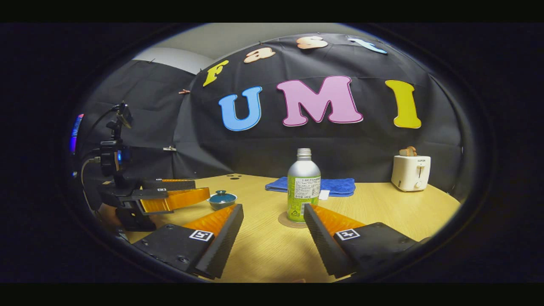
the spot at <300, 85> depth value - 20in
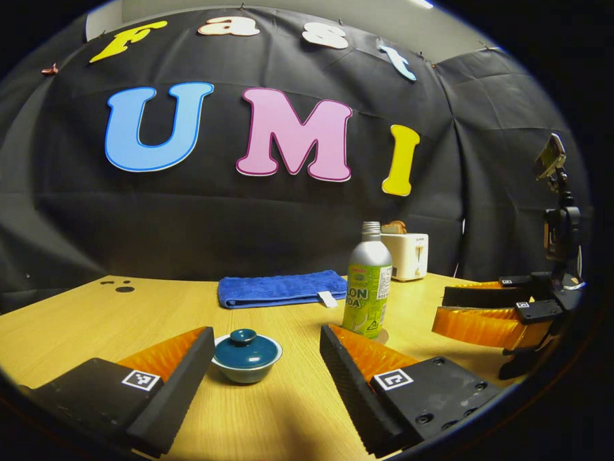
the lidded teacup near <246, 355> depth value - 7in
